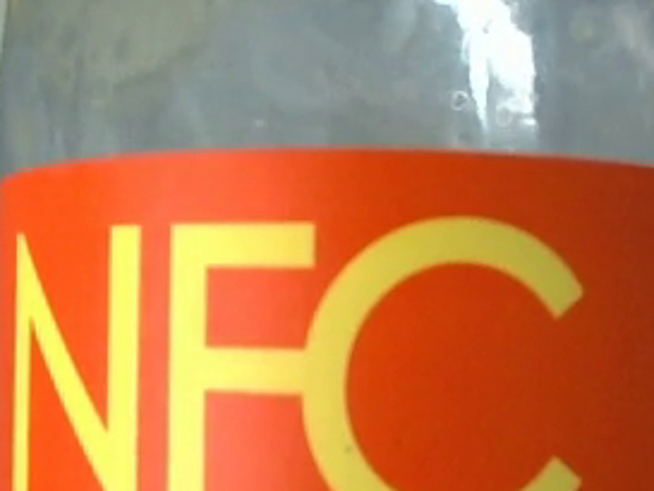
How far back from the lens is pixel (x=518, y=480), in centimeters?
about 5 centimeters
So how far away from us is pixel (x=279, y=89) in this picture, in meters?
about 0.06 meters
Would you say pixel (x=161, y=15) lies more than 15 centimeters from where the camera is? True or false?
false
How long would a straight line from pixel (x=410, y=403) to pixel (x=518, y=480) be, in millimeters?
about 7 millimeters
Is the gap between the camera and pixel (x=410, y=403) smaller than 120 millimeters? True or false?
true
